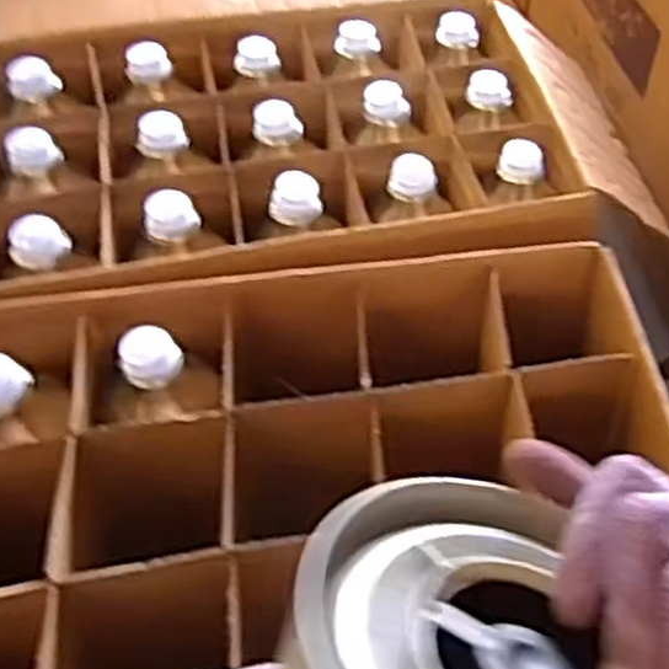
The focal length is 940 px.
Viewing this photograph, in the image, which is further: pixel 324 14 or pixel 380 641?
pixel 324 14

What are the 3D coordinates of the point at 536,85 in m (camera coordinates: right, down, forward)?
(0.230, -0.284, 1.037)

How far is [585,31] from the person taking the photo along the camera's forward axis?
1.344 metres

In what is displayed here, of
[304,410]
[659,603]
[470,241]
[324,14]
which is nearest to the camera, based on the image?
[659,603]

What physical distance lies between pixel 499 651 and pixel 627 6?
107.5cm

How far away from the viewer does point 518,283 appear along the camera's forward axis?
876 millimetres

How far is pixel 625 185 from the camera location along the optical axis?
1.007 meters

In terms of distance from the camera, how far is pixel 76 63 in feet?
3.454

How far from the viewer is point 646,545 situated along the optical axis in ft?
0.940

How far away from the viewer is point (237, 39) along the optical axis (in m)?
1.077

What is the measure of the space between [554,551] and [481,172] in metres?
0.699

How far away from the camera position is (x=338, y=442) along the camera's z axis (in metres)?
0.796

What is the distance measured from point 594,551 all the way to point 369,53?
0.876 metres

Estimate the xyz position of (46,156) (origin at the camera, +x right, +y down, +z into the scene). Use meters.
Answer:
(-0.278, -0.177, 0.965)

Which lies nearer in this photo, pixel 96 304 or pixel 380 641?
pixel 380 641

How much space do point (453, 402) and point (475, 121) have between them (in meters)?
0.371

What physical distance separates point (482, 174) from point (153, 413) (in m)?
0.401

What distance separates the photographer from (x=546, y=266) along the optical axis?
0.866m

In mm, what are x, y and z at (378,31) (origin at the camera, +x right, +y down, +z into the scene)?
(51, -366, 1111)

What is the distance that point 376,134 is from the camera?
102.8 centimetres

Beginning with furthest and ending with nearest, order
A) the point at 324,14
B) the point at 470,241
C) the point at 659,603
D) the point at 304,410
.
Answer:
the point at 324,14 → the point at 470,241 → the point at 304,410 → the point at 659,603

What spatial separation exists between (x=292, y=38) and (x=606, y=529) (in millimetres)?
900

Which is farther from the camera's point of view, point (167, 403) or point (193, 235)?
point (193, 235)
